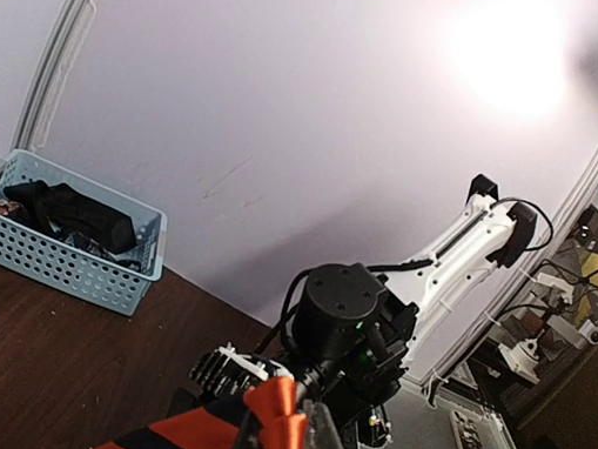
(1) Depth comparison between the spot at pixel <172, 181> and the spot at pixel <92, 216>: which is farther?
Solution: It's the spot at pixel <172, 181>.
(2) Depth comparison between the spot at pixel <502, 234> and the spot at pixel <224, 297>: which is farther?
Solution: It's the spot at pixel <224, 297>.
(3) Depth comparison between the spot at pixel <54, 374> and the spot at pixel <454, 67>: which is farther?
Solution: It's the spot at pixel <454, 67>.
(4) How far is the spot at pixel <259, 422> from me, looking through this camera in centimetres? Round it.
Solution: The camera is 8 centimetres from the spot at pixel <259, 422>.
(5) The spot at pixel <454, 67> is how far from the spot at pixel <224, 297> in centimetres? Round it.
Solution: approx 61 centimetres
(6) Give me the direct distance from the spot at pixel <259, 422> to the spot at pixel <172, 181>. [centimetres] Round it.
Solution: About 68 centimetres.
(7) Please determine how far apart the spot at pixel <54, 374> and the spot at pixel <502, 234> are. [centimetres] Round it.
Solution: roughly 53 centimetres
